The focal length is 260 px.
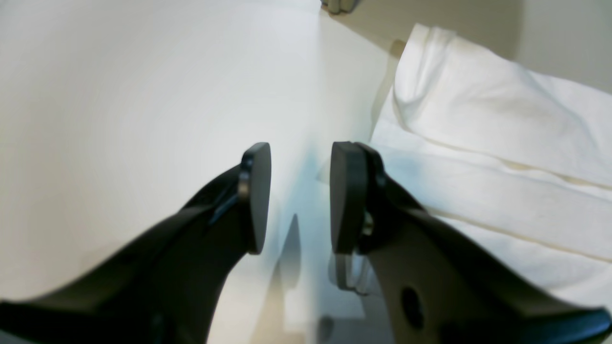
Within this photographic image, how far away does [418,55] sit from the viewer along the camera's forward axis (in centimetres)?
20.2

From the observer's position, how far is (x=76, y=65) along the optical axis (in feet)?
0.715

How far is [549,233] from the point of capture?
166 millimetres

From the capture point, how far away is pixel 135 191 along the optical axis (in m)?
0.188

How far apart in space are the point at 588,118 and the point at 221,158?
29.6cm

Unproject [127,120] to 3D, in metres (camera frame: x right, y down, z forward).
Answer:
(-0.145, -0.043, 0.205)

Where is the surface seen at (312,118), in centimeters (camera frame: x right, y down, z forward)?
(0.1, -4.5, 20.6)

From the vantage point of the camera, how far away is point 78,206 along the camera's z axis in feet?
0.606

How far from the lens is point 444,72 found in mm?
190

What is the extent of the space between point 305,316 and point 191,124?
0.162m

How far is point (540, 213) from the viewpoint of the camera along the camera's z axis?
0.169m

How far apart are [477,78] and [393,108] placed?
2.39 inches

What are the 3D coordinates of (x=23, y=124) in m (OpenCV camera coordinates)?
(-0.228, -0.040, 0.201)

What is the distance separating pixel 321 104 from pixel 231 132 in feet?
0.246

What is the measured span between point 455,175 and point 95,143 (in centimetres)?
26.2

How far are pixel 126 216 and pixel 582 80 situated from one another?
382 mm

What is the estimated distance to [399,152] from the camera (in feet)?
0.607

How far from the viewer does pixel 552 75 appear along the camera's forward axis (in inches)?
8.62

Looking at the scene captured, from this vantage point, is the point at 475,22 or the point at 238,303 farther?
the point at 475,22

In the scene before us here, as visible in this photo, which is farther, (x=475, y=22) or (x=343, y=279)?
(x=475, y=22)
